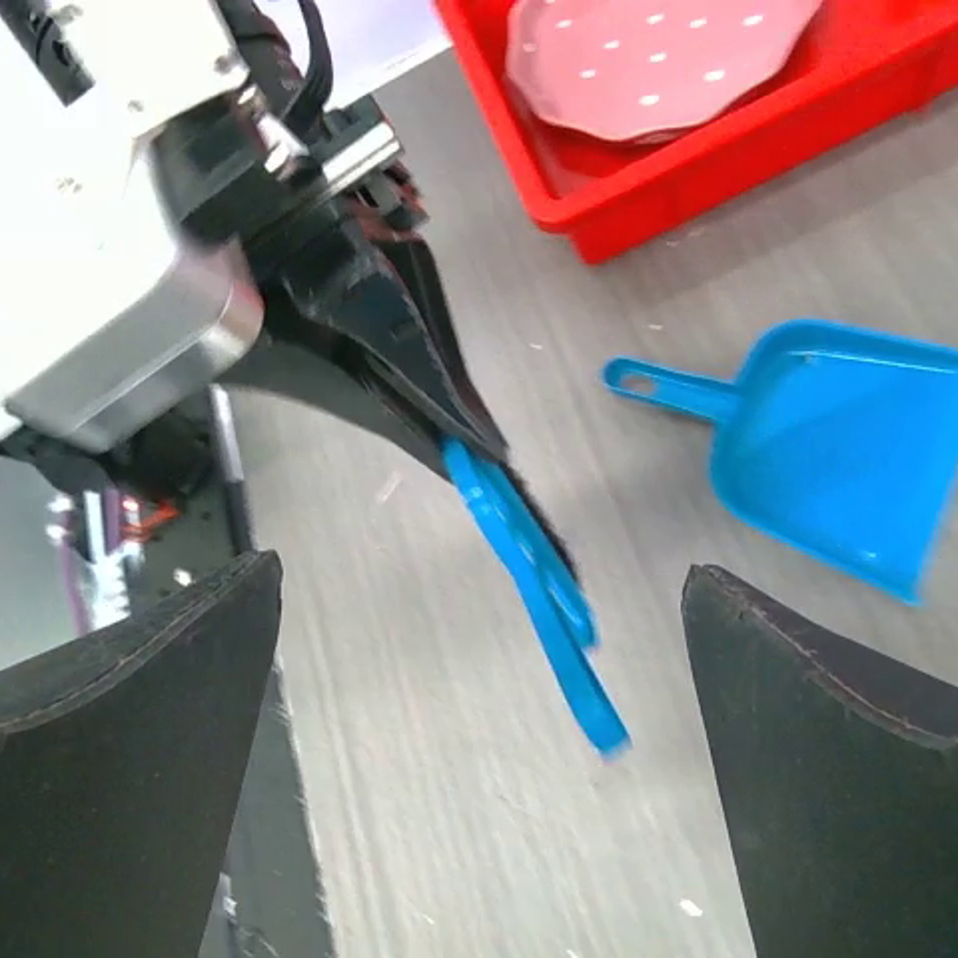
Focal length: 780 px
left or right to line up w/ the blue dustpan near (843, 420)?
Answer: right
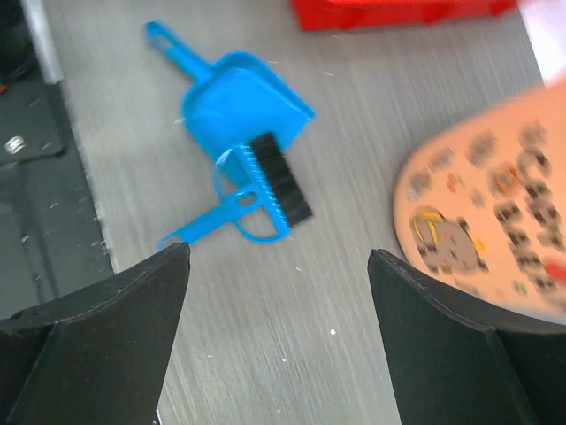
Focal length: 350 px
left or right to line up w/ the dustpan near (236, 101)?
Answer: left
